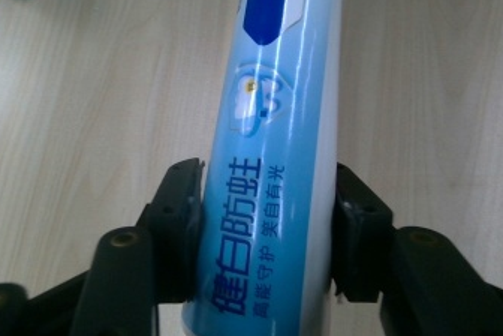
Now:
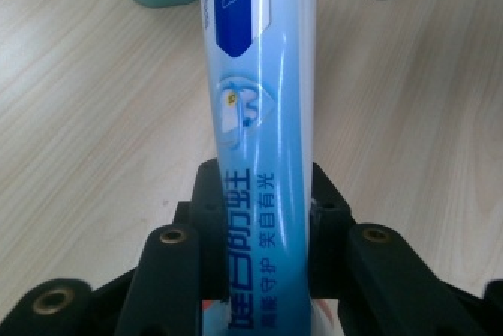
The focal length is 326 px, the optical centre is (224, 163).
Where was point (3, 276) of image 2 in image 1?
hidden
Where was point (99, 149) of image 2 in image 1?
[42, 180]
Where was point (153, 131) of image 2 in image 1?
[85, 141]
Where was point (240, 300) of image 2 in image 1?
moved
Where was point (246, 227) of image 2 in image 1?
moved
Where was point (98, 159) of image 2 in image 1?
[44, 191]
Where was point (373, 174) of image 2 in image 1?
hidden
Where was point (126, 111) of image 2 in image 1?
[52, 130]
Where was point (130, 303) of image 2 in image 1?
on the gripper
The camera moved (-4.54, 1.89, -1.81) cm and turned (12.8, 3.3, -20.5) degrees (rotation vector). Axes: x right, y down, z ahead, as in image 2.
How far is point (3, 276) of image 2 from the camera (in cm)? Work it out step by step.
Match in image 1: hidden, so can't triangulate
Depth by eye ≈ 17.0 cm
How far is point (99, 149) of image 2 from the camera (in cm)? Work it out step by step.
Match in image 1: (42, 180)
Lens distortion: small
Without the rotation = (42, 180) rotated by (-12.8, -3.3, 20.5) degrees = (7, 182)
Disparity in x = 7 − 99 = -92 px
Pixels from centre = 7 − 224 = -217 px
Depth = (focal length × move right − pixels from centre × move ahead) ÷ disparity = (326 × (-4.54) − (-217) × (-1.81)) ÷ (-92) = (-1480.04 − 392.77) ÷ (-92) = -1872.81 ÷ (-92) = 20.4 cm
